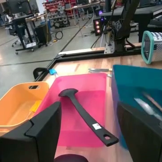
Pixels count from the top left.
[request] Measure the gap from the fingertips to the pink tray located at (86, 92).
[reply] 41.4 centimeters
